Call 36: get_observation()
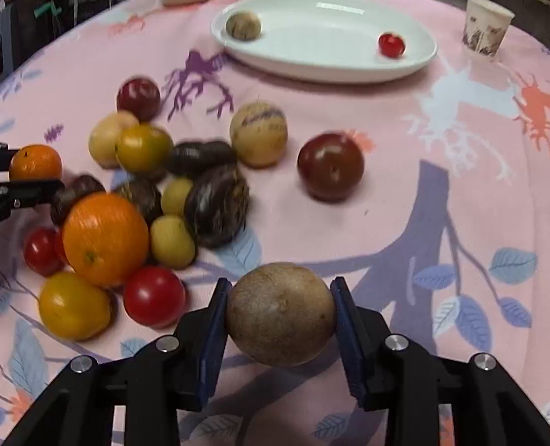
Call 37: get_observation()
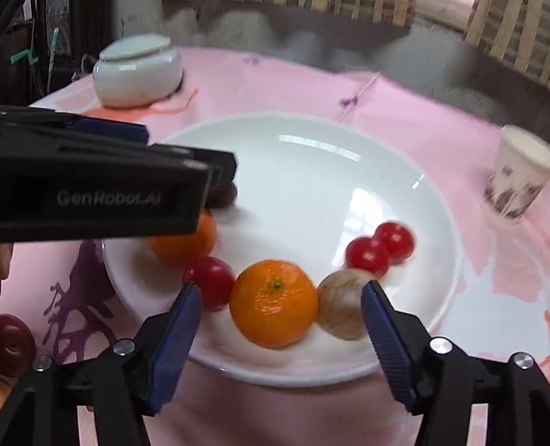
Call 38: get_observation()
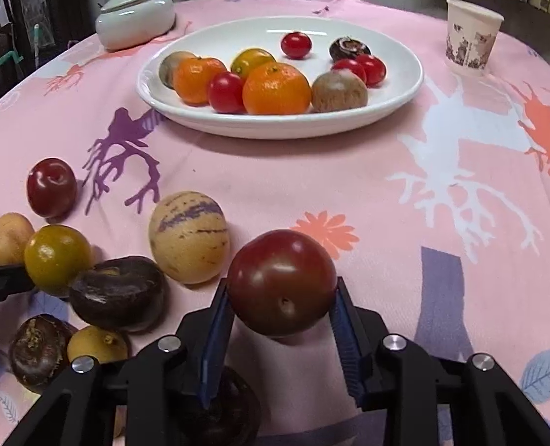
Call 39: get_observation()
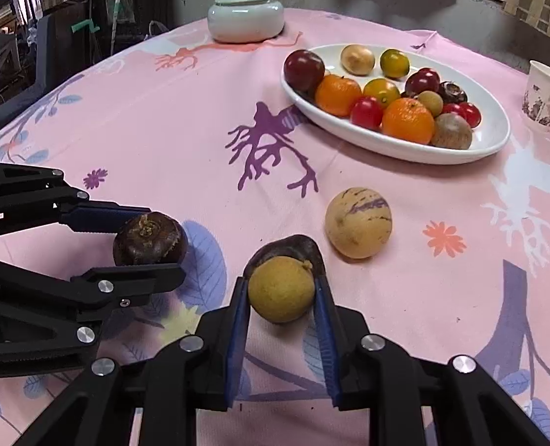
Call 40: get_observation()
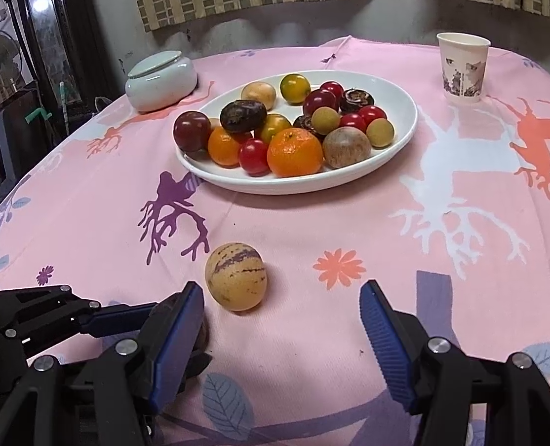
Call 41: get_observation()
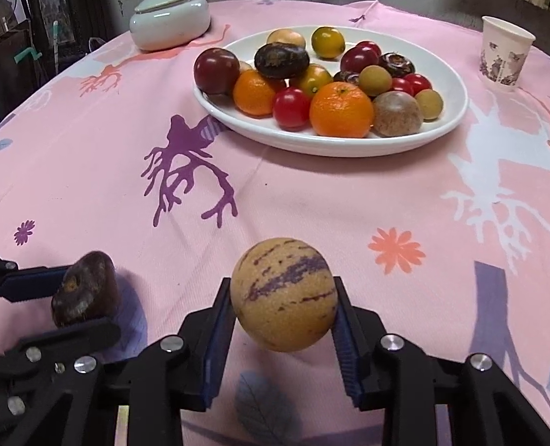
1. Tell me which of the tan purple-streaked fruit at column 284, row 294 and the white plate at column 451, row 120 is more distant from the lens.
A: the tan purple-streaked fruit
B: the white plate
B
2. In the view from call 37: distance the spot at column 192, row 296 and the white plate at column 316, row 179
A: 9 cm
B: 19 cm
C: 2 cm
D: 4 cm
B
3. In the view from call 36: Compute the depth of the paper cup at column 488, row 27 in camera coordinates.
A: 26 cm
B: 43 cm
A
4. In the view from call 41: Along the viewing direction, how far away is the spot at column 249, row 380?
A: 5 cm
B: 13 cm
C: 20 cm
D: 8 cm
B
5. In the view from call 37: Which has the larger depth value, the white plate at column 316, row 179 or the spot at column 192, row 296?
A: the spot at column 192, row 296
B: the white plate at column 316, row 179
B
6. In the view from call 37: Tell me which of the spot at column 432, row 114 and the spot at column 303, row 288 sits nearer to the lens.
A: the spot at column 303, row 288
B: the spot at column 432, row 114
A
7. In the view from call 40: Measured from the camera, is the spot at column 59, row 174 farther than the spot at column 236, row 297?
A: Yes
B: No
A
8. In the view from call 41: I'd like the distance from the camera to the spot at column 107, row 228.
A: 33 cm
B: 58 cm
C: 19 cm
C
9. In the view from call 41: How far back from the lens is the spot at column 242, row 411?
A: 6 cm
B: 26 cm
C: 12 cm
C
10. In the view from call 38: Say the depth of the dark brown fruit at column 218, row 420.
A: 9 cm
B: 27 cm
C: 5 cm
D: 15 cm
A
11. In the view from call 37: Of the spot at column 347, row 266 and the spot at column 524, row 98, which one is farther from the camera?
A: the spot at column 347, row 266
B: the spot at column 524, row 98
B
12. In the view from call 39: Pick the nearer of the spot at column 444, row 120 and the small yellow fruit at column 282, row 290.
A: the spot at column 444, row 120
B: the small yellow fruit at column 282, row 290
B
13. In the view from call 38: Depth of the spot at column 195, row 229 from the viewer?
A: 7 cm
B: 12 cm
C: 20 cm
B
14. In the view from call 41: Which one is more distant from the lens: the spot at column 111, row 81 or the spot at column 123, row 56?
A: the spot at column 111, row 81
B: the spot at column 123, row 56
B
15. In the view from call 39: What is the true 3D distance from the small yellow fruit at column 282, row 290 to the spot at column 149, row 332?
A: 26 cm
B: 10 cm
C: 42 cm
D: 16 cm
B
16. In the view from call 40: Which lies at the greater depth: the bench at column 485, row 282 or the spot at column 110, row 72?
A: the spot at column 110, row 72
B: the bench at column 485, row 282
A
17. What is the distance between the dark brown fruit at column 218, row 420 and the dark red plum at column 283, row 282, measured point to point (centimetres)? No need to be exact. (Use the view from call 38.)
5 cm.
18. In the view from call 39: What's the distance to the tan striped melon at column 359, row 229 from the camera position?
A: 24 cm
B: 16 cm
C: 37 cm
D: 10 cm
B
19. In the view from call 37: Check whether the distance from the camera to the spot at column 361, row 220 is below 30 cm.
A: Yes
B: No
A
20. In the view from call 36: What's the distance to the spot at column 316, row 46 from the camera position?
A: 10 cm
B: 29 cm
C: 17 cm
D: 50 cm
B
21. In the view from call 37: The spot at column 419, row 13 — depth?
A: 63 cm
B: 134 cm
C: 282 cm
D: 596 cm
A
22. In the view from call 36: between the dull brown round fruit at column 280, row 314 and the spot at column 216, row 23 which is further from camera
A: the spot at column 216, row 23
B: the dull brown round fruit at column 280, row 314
A
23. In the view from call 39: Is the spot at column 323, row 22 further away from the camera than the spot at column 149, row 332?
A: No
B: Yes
B
